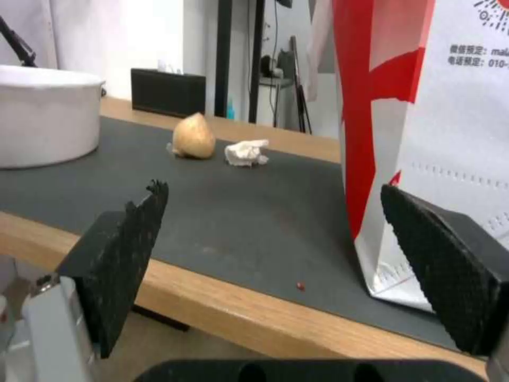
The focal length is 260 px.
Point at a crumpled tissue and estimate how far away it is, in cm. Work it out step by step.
Location: (245, 151)
Edge pixels: (224, 153), (261, 153)
Size in the image = 261 - 224 = 37 px
Actual size ≈ 6.9 cm
Depth = focal length * actual size / size in the image = 260 * 6.9 / 37 = 48.5 cm
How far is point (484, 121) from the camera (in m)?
0.180
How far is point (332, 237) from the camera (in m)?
0.313
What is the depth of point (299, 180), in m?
0.458
